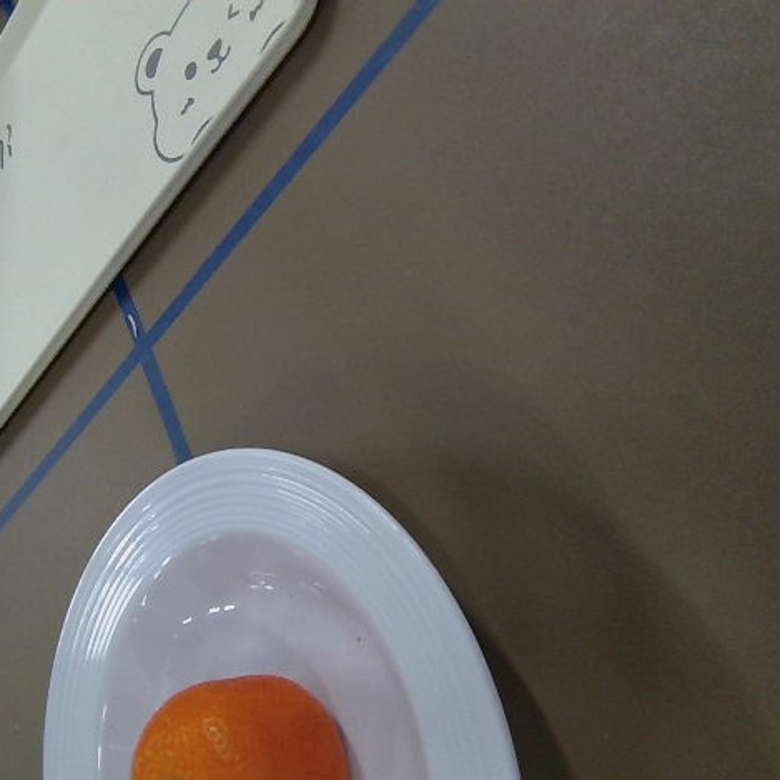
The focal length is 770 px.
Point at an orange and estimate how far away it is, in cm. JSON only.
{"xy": [246, 735], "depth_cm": 23.3}
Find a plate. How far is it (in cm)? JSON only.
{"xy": [250, 564], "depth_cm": 28.2}
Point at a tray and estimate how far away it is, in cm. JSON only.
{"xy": [98, 103], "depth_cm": 45.7}
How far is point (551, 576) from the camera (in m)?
0.229
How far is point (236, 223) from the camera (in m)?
0.355
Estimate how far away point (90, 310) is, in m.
0.422
